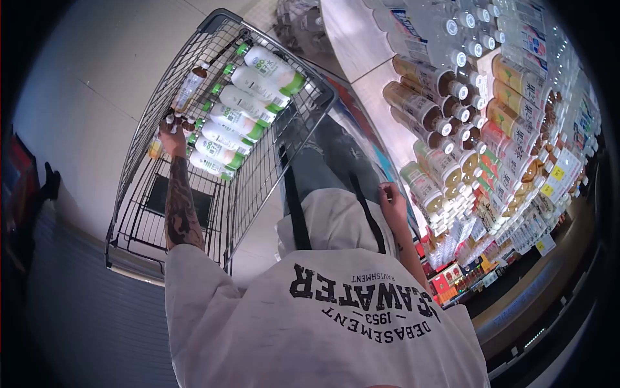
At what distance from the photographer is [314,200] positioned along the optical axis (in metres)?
0.46

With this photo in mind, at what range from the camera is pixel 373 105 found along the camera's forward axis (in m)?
0.46

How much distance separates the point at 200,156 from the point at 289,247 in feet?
1.86

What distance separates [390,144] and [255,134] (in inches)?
18.67

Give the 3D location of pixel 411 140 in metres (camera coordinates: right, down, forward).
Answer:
(0.344, -0.198, 0.576)

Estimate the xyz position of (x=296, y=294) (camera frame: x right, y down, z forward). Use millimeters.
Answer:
(-13, 117, 227)

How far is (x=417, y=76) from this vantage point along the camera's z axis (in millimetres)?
318

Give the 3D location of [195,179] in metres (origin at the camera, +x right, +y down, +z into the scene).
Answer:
(-0.482, -0.088, 0.762)

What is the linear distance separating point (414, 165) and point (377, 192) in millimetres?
236

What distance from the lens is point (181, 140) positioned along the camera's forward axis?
0.47 metres

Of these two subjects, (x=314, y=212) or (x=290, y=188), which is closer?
(x=314, y=212)

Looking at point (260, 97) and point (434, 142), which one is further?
point (260, 97)

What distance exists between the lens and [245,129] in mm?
670

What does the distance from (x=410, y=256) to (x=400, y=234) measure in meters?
0.06

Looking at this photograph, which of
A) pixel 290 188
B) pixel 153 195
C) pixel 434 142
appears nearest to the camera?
pixel 434 142

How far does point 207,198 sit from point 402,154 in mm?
774

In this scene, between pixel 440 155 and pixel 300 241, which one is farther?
pixel 440 155

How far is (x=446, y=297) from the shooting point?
307.1cm

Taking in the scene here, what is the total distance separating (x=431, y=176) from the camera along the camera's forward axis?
0.59 m

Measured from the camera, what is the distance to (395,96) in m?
0.39

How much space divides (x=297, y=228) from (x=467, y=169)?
0.55 metres

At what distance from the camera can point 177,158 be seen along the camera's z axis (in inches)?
16.46

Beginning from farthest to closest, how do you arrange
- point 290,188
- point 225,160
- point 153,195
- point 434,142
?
point 225,160 → point 153,195 → point 290,188 → point 434,142
